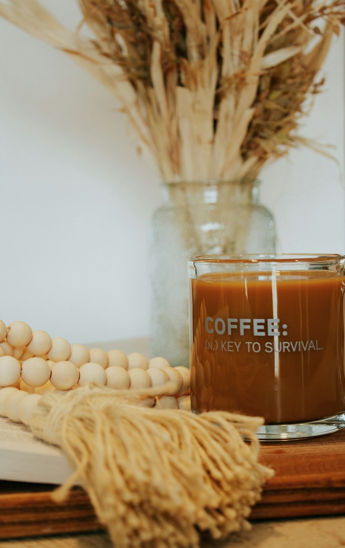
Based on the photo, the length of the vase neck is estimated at 0.077 m.
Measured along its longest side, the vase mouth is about 0.079 m.
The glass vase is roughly 0.101 m across.
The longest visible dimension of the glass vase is 0.153 m.
